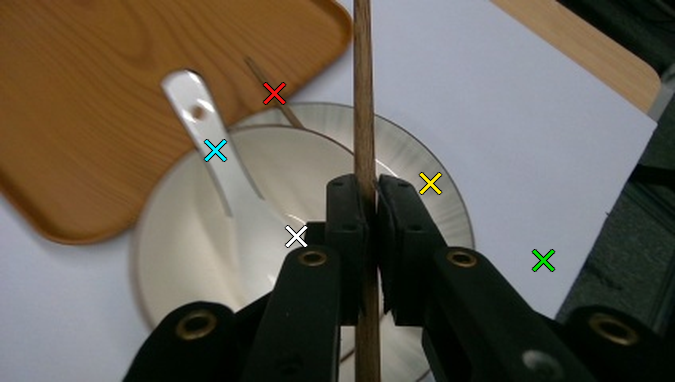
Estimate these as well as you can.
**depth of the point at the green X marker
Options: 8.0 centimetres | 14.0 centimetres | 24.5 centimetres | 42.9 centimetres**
24.5 centimetres

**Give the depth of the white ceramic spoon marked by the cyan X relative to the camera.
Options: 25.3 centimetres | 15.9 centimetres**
15.9 centimetres

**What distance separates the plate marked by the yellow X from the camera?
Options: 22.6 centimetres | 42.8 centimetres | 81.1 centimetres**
22.6 centimetres

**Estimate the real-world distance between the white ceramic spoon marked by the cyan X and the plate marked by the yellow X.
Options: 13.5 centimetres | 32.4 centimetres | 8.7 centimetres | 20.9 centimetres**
13.5 centimetres

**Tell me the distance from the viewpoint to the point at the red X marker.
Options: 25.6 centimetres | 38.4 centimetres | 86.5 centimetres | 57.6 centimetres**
25.6 centimetres

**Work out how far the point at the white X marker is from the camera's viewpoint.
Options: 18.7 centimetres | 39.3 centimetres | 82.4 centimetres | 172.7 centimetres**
18.7 centimetres

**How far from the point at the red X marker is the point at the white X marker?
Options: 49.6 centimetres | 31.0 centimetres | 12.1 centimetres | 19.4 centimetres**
12.1 centimetres

